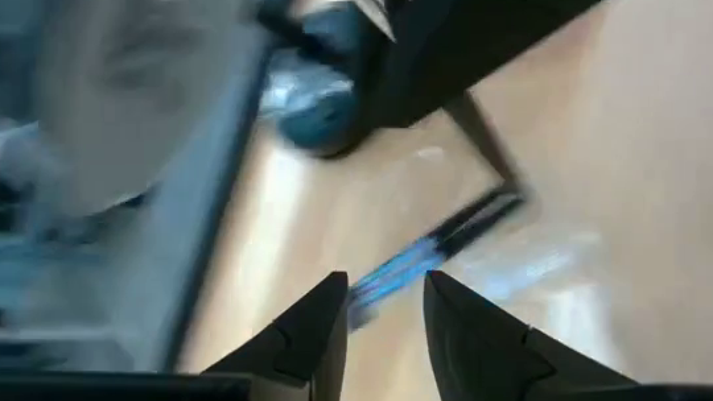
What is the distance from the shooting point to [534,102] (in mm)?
257

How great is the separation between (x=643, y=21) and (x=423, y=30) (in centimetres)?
20.5

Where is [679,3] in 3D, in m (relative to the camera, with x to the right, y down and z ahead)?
(0.161, -0.099, 0.221)

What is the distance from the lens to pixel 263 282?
1.246 feet

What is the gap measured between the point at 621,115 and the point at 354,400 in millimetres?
238

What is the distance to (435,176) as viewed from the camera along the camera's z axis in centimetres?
29.0

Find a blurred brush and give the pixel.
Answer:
(456, 231)

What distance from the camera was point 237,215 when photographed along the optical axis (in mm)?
428

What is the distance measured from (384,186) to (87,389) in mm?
286

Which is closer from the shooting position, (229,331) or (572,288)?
(572,288)

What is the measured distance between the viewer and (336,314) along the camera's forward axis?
3.04 inches

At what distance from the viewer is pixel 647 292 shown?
20.2 cm

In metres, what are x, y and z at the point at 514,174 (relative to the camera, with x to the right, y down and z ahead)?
(0.092, -0.015, 0.255)

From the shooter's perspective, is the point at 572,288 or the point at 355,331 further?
the point at 355,331

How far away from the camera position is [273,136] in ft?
1.365

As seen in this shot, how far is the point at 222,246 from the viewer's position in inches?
17.00

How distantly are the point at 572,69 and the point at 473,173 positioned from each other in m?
0.079

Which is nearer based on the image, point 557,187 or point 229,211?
point 557,187
